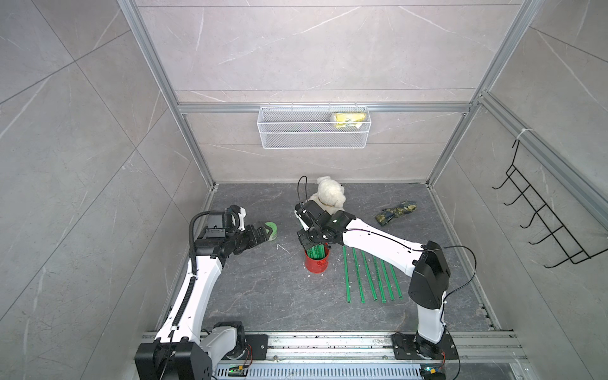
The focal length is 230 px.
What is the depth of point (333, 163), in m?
1.179
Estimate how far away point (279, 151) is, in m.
1.116
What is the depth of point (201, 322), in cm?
46.1
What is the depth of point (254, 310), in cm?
82.9
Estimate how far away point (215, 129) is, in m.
1.027
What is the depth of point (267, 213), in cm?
110.7
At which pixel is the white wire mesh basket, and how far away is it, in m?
(345, 127), 0.908 m
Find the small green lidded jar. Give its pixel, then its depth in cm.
(272, 225), 100.2 cm
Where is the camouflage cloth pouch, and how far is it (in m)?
(383, 218), 1.067 m
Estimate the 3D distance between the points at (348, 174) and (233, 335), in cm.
89.7
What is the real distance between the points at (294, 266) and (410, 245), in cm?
53.5
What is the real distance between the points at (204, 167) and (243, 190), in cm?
22.4
